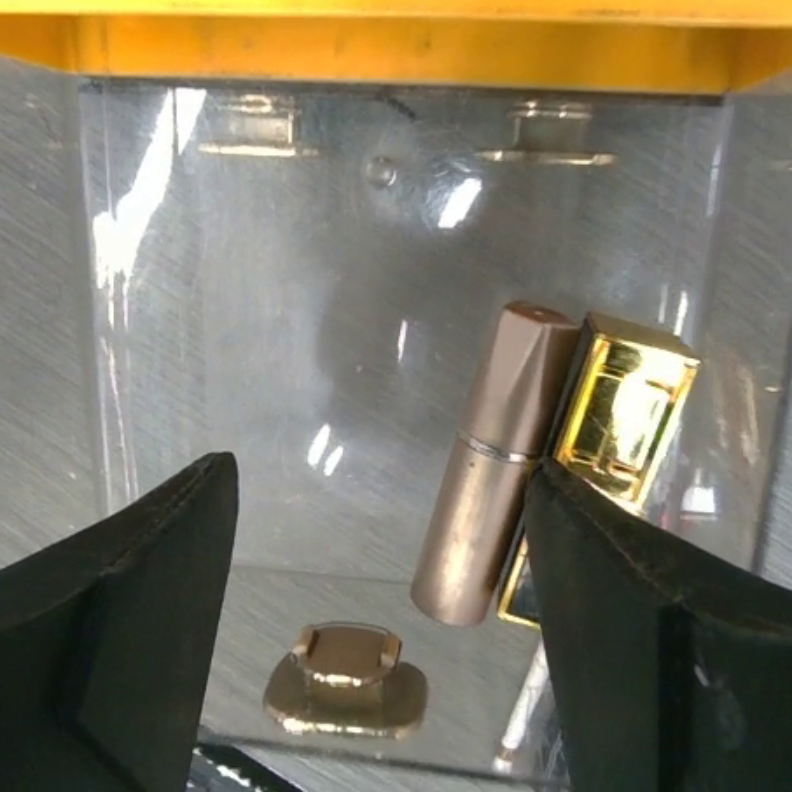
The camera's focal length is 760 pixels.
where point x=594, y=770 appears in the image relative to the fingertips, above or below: below
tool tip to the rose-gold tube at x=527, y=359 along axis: 29 millimetres
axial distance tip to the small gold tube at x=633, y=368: 23 millimetres
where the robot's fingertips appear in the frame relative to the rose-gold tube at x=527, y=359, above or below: below
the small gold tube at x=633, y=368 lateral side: right
